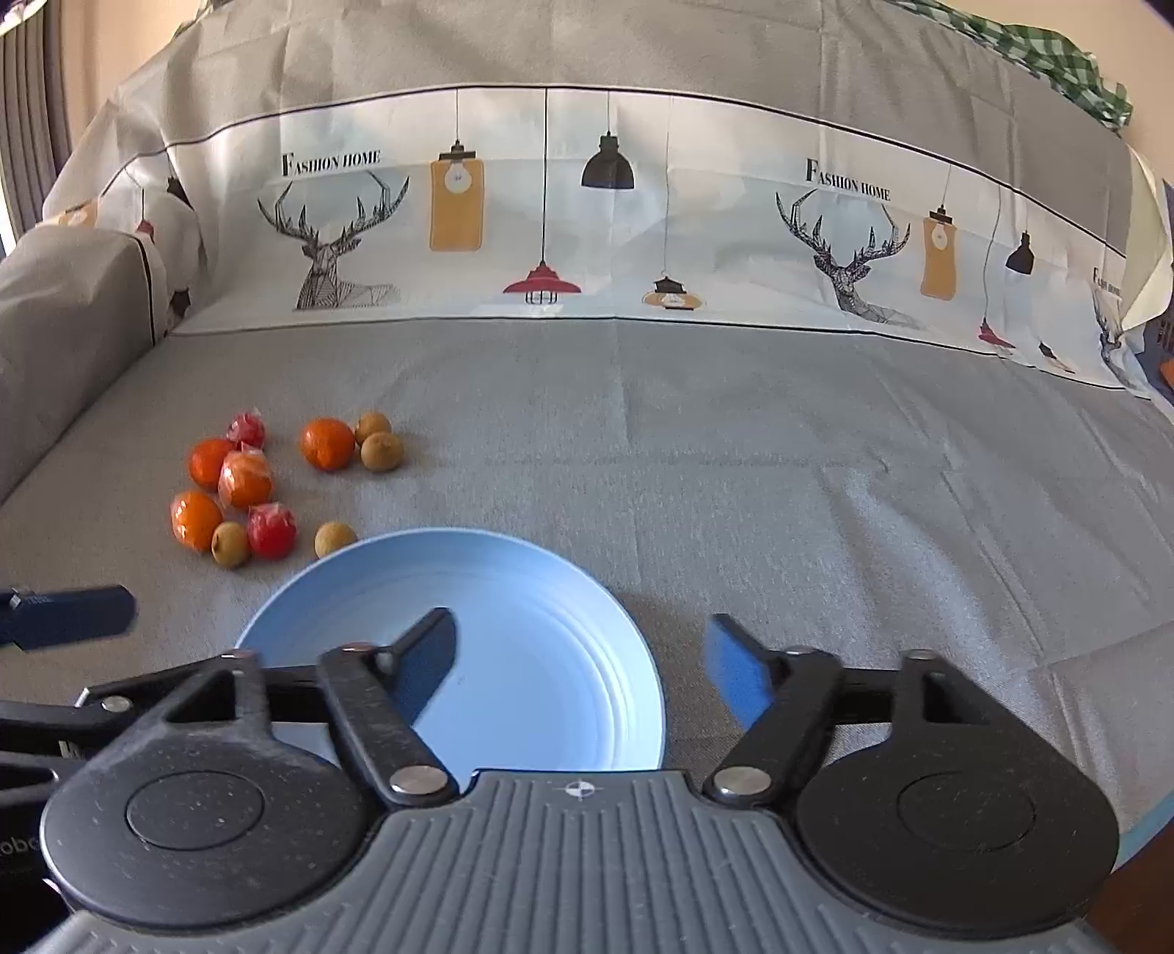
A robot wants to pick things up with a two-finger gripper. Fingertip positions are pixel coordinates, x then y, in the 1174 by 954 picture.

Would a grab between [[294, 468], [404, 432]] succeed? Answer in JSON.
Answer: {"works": true}

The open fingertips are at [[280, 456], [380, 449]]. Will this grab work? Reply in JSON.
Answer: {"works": false, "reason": "finger_hits_object"}

